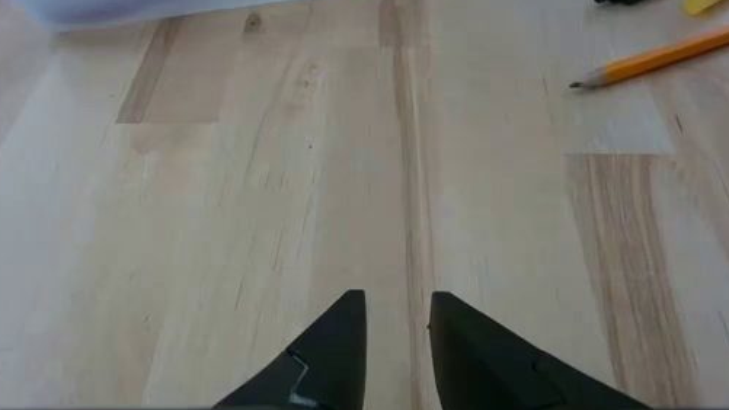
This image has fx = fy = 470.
depth of the surface at [706, 340]
Use millimetres. Tell me briefly.
About 138 mm.
depth of the surface at [72, 32]
Use millimetres. Tell me briefly.
About 232 mm.
depth of the surface at [399, 336]
Use millimetres. Tell me briefly.
About 141 mm.
depth of the surface at [443, 301]
Use millimetres. Tell me briefly.
About 98 mm.
depth of the surface at [579, 86]
Use millimetres. Tell me briefly.
About 200 mm.
